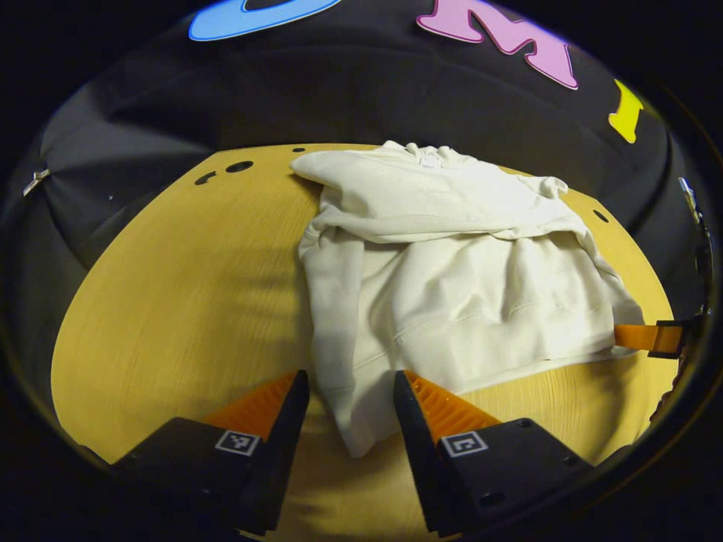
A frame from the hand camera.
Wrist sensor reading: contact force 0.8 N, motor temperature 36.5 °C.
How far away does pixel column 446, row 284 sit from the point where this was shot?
182mm
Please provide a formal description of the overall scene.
A cream-coloured garment lies partly folded on a yellowish wooden table, with black and orange gripper fingers in the foreground. Behind the table is a dark fabric backdrop bearing large colourful letters. Another orange gripper tip is visible at the right side, close to the garment.
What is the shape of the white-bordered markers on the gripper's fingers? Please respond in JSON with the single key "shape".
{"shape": "square"}
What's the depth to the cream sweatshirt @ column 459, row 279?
188mm
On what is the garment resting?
On a wooden table
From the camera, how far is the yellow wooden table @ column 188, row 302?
168mm
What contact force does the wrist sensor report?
The wrist sensor reports a contact force of 0.8 N.
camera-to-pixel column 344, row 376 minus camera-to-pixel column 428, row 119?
-214mm
